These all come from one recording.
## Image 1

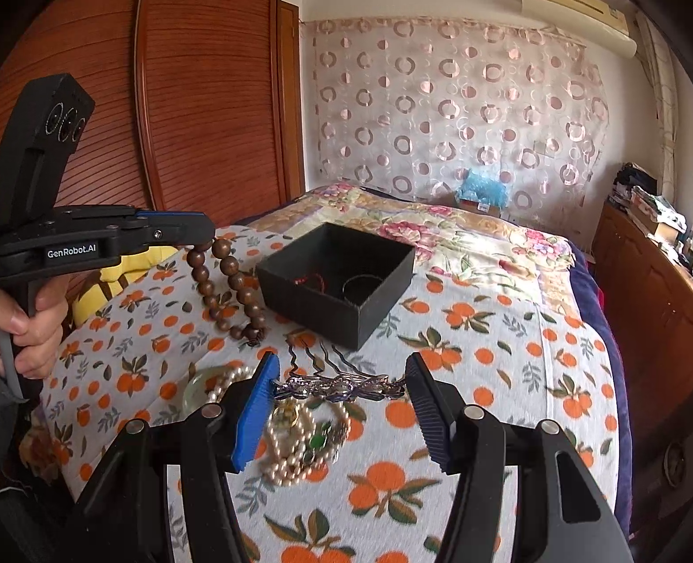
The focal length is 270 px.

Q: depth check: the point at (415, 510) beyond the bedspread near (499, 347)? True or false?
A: False
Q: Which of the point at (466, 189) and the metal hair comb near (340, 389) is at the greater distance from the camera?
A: The point at (466, 189)
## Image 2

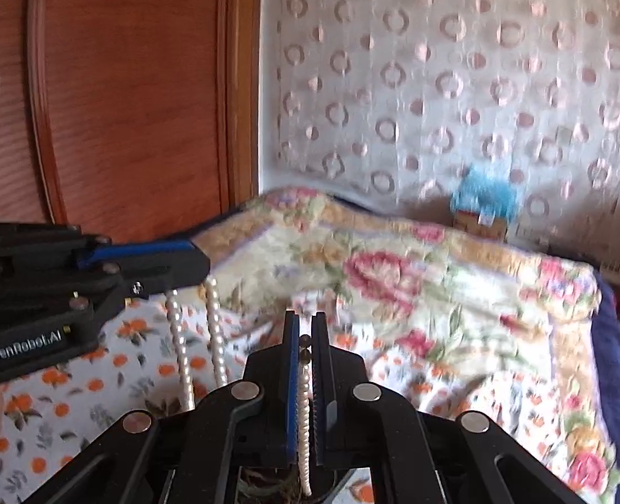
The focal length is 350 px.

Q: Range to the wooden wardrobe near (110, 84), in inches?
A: 29.9 inches
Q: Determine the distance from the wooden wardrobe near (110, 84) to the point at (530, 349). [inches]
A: 53.1 inches
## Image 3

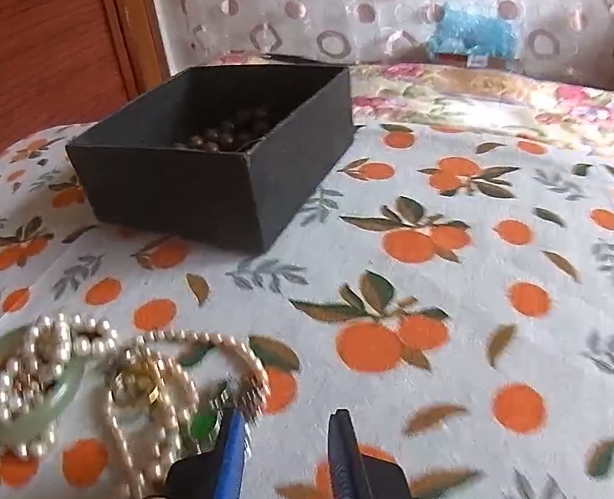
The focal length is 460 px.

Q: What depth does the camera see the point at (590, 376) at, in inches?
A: 5.9 inches
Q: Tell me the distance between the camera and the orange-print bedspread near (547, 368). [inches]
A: 6.1 inches
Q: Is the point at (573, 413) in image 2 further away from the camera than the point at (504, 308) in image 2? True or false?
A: False
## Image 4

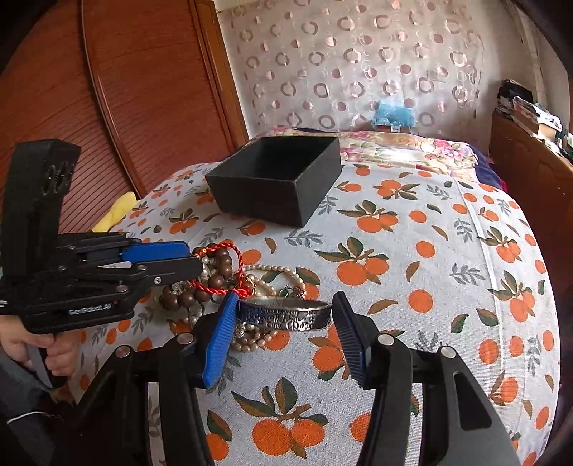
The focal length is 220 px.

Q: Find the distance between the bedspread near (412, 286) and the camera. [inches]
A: 6.1 inches
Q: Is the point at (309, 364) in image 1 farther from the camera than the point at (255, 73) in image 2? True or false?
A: False
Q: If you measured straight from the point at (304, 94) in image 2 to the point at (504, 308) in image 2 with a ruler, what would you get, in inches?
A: 66.8 inches
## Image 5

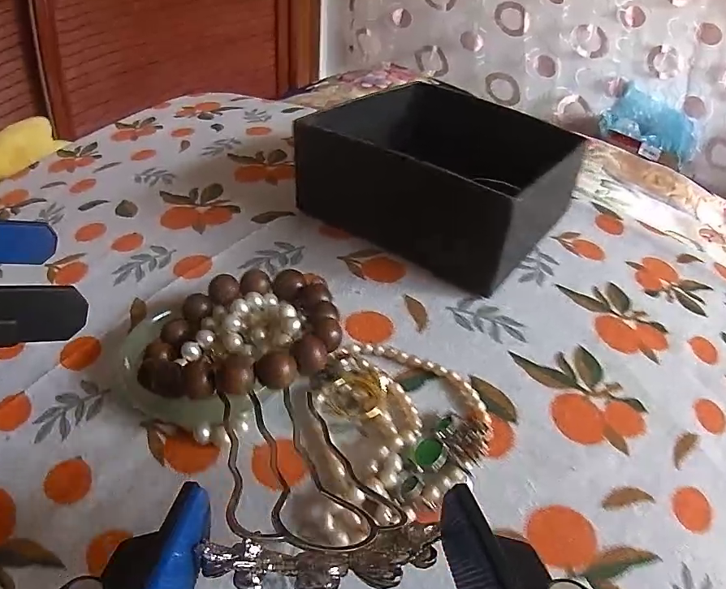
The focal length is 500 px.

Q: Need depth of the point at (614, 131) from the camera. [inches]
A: 65.1 inches
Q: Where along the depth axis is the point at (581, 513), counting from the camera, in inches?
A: 6.1 inches
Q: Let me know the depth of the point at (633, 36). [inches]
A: 60.6 inches
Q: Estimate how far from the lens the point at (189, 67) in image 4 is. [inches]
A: 33.0 inches
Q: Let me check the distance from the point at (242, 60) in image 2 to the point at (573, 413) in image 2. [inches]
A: 90.0 inches
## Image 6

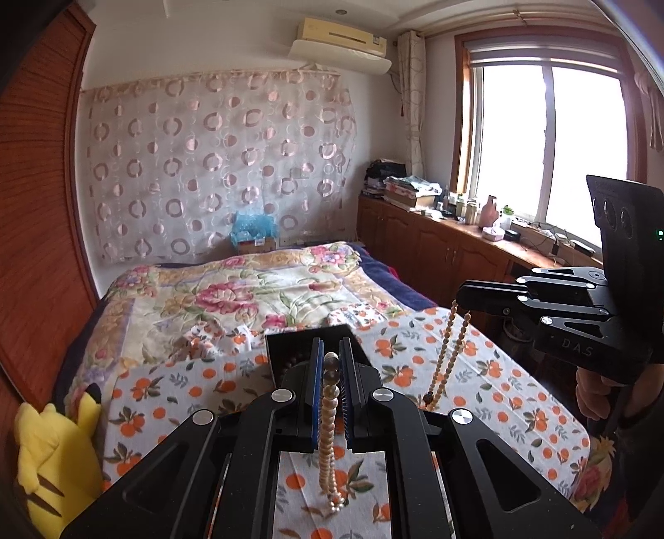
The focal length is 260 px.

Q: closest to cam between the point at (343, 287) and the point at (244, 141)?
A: The point at (343, 287)
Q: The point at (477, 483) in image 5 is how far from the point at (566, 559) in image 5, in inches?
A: 1.7 inches
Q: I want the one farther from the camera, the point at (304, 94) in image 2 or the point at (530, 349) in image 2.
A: The point at (304, 94) in image 2
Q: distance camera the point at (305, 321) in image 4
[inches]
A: 3.9 inches
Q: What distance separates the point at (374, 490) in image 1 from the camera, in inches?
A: 5.8 inches
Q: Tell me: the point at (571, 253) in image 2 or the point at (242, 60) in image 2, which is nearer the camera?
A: The point at (571, 253) in image 2
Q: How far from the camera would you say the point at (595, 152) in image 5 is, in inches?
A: 46.9 inches
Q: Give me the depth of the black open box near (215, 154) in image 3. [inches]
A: 7.6 inches
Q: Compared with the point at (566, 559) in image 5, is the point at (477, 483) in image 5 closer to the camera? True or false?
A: False
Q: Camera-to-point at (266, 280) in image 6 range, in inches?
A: 47.6 inches
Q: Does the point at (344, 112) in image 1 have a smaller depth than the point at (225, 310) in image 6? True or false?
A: False
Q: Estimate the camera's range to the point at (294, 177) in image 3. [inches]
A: 9.1 inches
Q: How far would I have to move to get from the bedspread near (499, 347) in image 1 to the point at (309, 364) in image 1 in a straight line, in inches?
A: 7.7 inches
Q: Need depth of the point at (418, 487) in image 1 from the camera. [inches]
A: 5.8 inches
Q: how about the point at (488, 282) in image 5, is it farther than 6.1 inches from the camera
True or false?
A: True
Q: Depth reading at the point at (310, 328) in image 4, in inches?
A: 4.0 inches
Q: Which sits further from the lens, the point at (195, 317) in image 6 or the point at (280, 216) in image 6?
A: The point at (280, 216) in image 6
